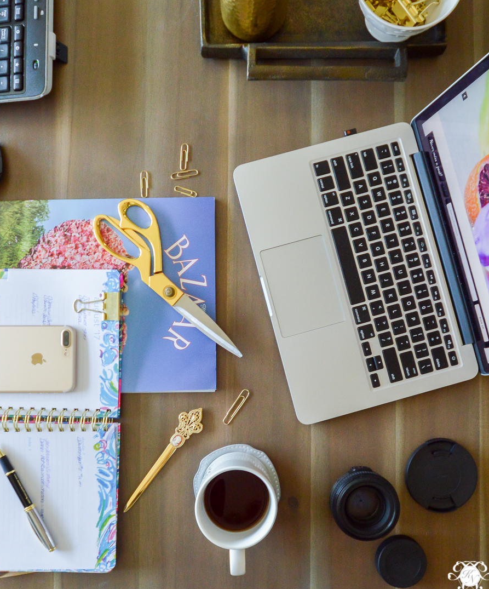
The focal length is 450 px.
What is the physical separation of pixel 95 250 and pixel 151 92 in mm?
265

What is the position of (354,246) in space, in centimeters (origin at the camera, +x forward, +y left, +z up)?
(67, -16, 7)

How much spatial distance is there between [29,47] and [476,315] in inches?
29.7

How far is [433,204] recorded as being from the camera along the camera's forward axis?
0.67 metres

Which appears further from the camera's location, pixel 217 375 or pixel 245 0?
pixel 217 375

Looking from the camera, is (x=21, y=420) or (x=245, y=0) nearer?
(x=245, y=0)

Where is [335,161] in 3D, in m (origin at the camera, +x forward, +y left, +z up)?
(0.67, -0.14, 0.20)

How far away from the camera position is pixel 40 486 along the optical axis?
681 millimetres

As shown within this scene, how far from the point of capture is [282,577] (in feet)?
2.25

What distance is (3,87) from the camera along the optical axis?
2.14 feet

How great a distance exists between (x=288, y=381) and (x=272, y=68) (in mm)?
464

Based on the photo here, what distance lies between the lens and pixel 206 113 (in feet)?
2.32

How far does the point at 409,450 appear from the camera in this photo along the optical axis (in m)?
0.70

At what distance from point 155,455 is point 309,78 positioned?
0.61m

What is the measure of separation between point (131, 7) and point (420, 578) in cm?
96

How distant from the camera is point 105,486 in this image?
26.7 inches

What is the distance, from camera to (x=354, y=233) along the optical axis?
673 mm

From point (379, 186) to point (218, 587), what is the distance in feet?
2.10

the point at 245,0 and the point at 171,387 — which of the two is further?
the point at 171,387

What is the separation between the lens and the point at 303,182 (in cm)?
68

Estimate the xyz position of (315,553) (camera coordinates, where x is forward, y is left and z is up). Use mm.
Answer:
(687, -106, -385)
